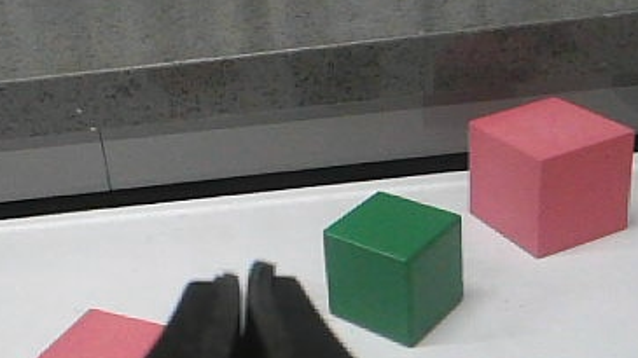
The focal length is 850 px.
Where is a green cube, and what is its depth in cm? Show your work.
Location: (392, 252)
Opposite edges: (391, 194), (395, 339)
Apparent size = √((395 - 391)² + (339 - 194)²) = 145 px
True size ≈ 7.2 cm
Distance from the camera = focal length × true size / apparent size = 850 × 7.2 / 145 = 42.2 cm
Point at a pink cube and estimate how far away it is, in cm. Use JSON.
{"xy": [547, 158], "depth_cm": 43.5}
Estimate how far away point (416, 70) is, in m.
0.526
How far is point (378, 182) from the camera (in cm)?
55.6
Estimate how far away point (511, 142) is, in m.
0.455
